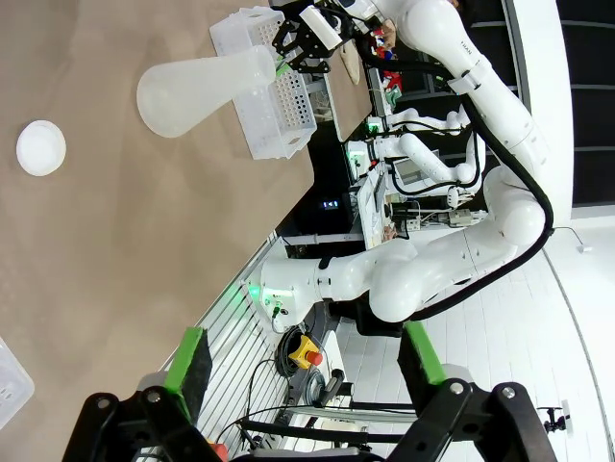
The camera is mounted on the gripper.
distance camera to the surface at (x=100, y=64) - 319 mm
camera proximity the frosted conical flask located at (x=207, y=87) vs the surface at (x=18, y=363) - the surface at (x=18, y=363)
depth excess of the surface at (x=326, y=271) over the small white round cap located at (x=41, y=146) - 581 mm
